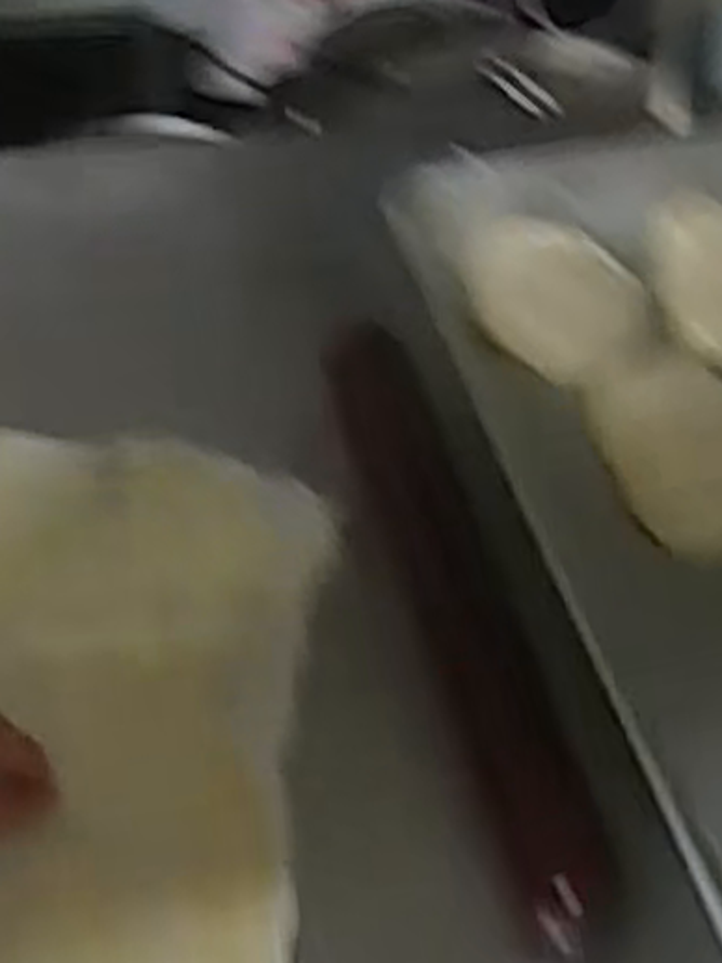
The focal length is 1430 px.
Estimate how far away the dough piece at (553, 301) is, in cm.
76.3
